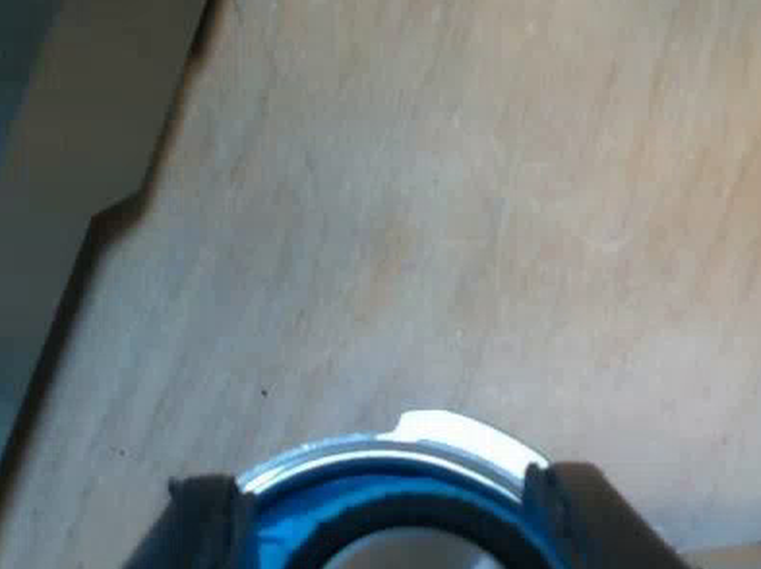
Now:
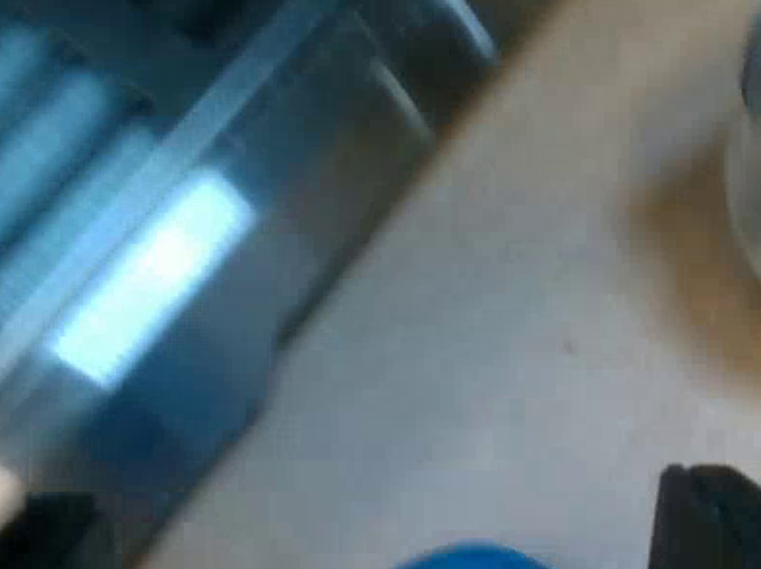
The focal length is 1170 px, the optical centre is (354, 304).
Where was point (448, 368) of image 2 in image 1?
out of view
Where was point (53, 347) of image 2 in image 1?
out of view
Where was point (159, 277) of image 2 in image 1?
out of view
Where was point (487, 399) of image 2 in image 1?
out of view
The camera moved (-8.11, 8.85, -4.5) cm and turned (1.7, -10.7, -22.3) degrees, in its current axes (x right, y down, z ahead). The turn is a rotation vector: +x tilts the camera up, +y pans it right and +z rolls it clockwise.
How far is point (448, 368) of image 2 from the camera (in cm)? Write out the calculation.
Match in image 1: out of view, so can't triangulate
Estimated depth ≈ 23.6 cm
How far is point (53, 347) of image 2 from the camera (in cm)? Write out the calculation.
Match in image 1: out of view, so can't triangulate
Estimated depth ≈ 18.8 cm
